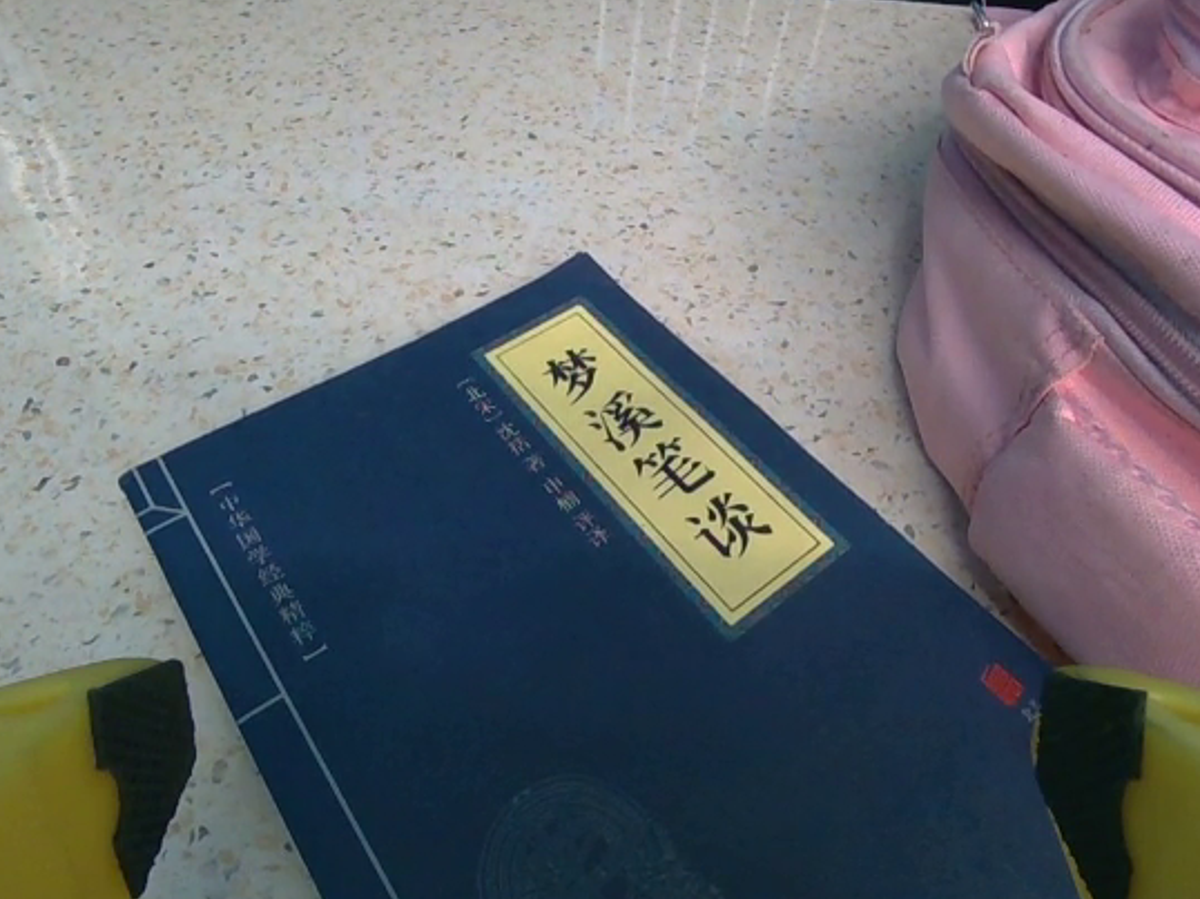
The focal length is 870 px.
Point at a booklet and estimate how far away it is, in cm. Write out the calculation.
Location: (616, 683)
Edges: (297, 846), (917, 551)
Size in the image = √((917 − 297)² + (846 − 551)²) = 687 px
Real size ≈ 13.4 cm
Distance = focal length × real size ÷ size in the image = 870 × 13.4 ÷ 687 = 17.0 cm
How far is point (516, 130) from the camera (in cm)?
30.8
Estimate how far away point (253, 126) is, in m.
0.300
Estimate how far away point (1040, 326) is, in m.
0.180
